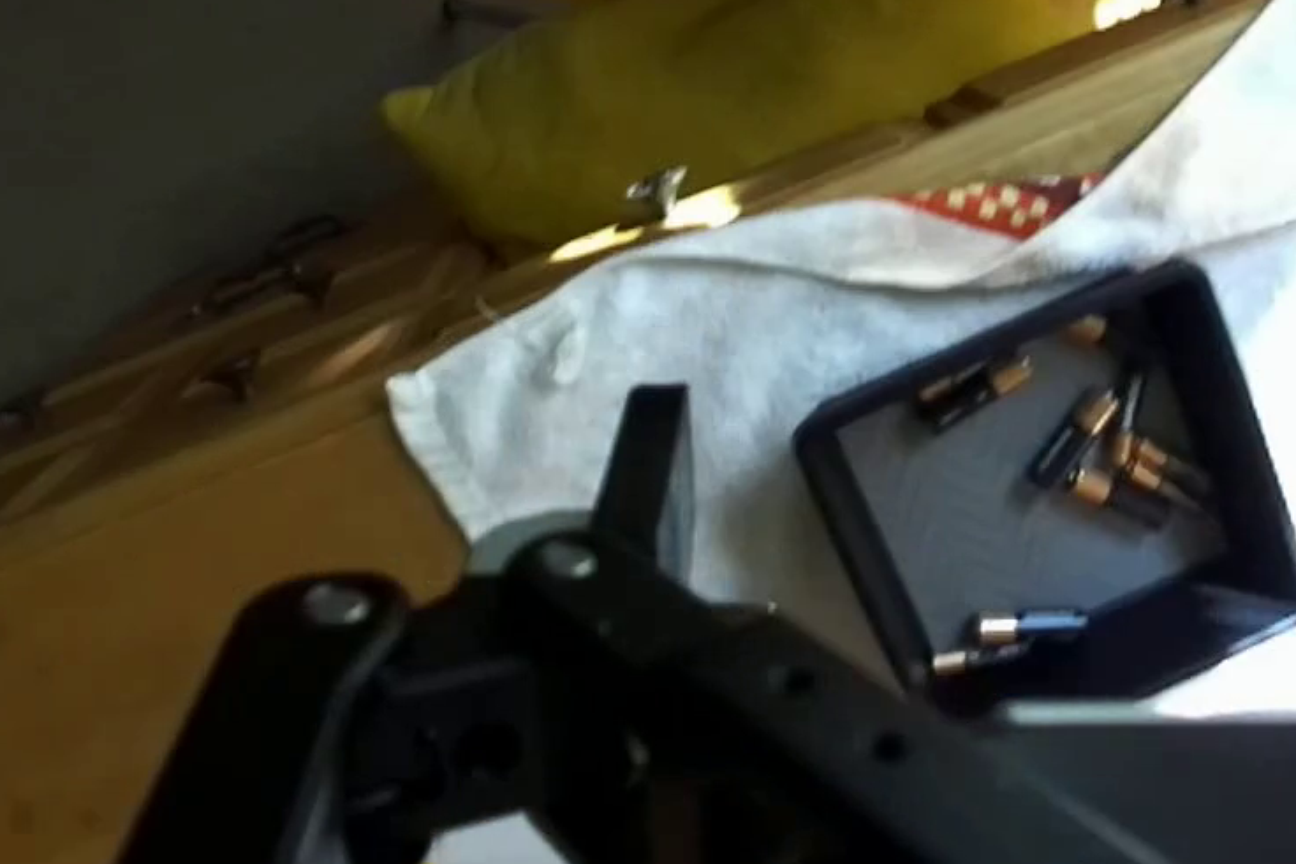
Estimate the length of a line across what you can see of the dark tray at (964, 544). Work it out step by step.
True size ≈ 16.9 cm
Opposite edges: (860, 603), (1258, 428)
Size in pixels = sqrt((1258 - 860)^2 + (603 - 428)^2) = 435 px
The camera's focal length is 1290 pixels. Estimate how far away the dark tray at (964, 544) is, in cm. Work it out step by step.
Depth = focal length * true size / size in pixels = 1290 * 16.9 / 435 = 50.1 cm
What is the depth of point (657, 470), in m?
0.132
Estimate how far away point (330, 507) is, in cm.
51.8
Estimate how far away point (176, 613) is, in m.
0.522
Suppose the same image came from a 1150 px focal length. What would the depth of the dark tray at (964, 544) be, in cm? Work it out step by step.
Depth = focal length * true size / size in pixels = 1150 * 16.9 / 435 = 44.7 cm
